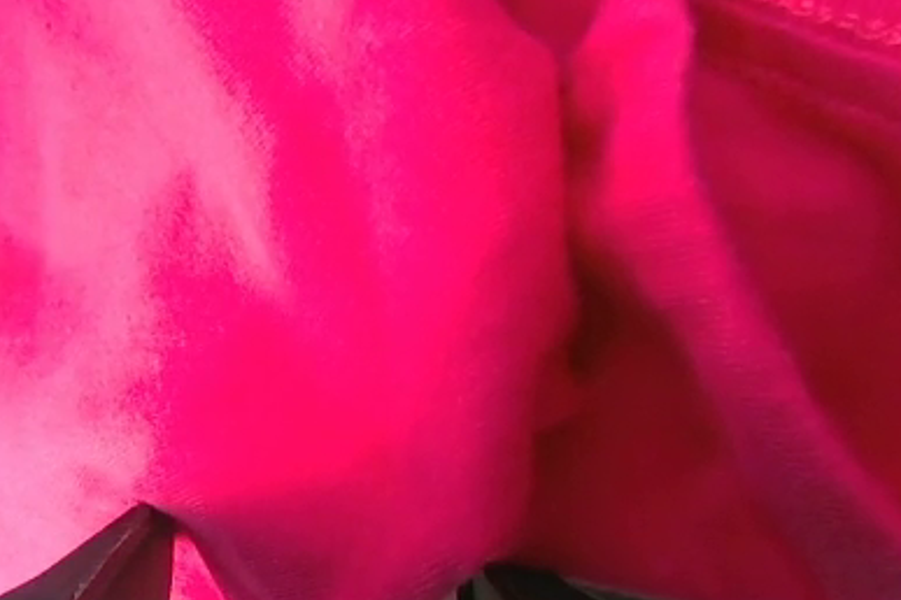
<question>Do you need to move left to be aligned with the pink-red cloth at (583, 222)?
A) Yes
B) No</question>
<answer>B)</answer>
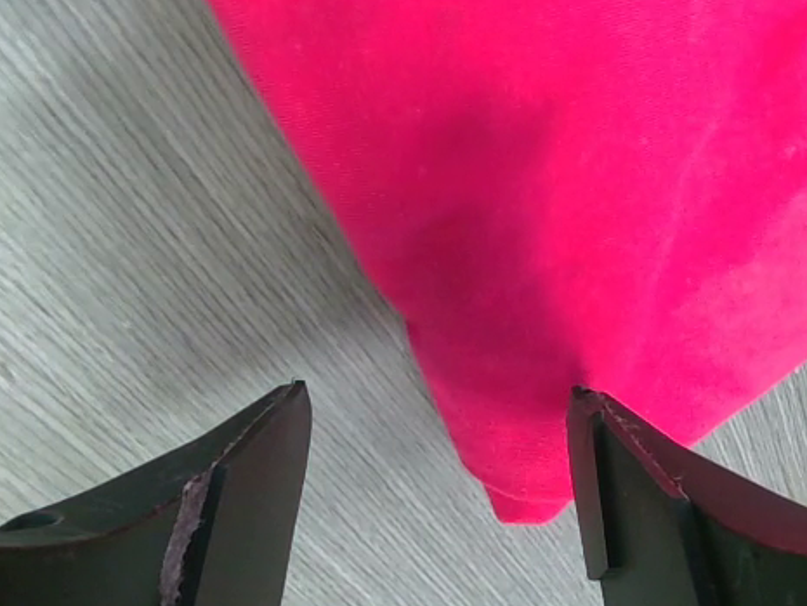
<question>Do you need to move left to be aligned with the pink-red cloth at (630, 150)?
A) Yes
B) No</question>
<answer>B)</answer>
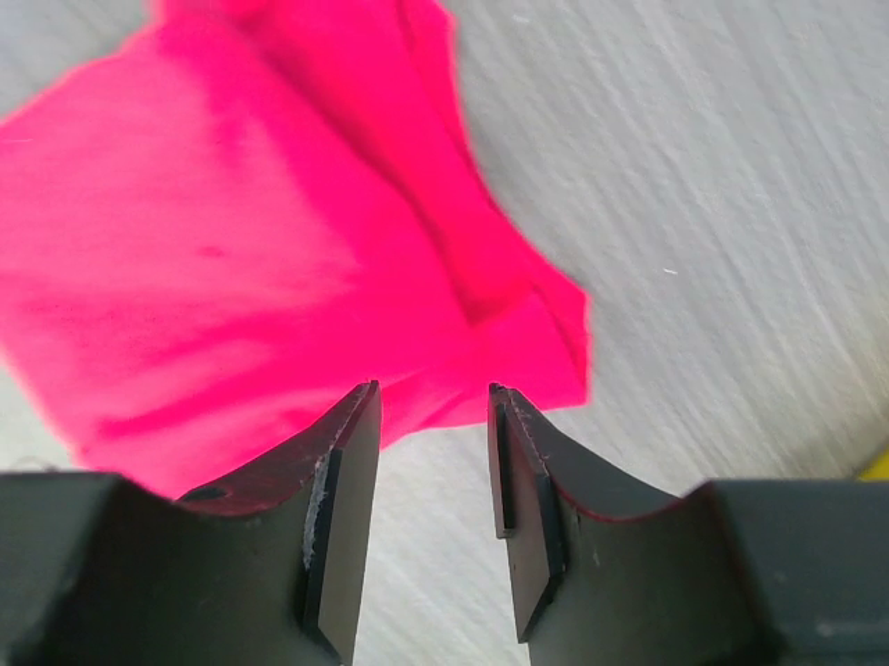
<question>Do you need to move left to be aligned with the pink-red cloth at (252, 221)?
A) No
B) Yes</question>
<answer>B)</answer>
